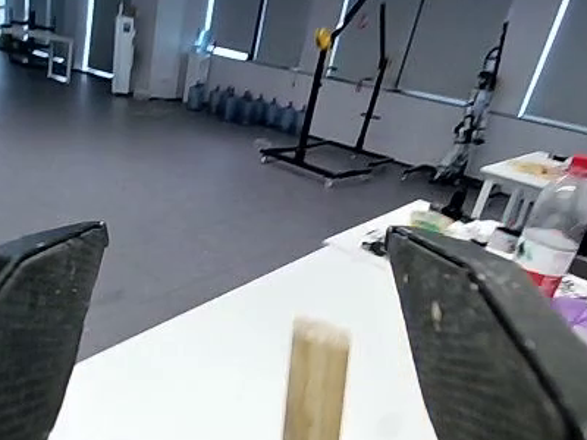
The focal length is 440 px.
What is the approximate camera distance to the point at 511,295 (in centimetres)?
6.7

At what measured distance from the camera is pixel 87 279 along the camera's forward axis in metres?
0.09

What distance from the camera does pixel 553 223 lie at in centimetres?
78.4

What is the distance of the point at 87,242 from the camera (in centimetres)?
9.1

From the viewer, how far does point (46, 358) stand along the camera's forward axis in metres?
0.07

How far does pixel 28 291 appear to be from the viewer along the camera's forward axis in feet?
0.22

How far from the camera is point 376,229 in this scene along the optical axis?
1.14m

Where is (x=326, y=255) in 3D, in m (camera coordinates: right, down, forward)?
(0.067, 0.074, 0.926)

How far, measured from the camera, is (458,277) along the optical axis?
73 mm

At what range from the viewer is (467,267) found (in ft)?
0.24
